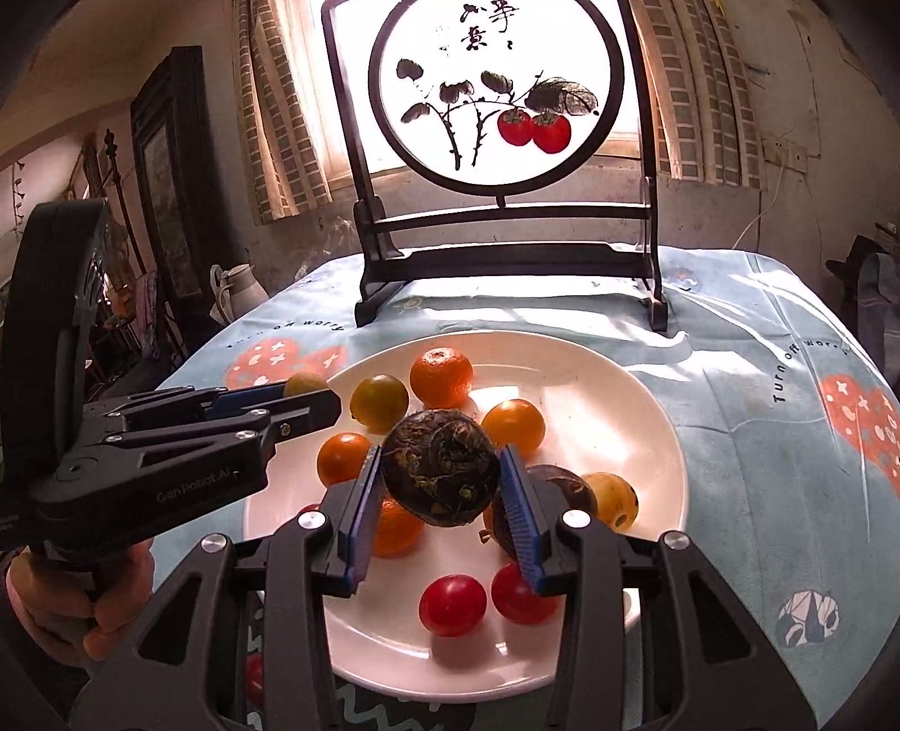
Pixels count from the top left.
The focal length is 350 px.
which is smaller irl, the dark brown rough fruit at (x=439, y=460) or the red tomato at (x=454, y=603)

red tomato

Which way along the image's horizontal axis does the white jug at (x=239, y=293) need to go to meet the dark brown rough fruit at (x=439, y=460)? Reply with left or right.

right

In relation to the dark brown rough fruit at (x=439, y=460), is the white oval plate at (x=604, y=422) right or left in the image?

right

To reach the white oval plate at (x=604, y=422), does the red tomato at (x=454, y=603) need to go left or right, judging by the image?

right

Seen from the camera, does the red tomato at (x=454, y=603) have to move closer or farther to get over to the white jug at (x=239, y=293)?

farther

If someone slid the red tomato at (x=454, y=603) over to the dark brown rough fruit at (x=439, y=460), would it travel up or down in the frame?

up

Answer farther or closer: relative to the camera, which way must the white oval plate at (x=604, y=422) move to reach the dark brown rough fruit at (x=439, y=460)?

closer

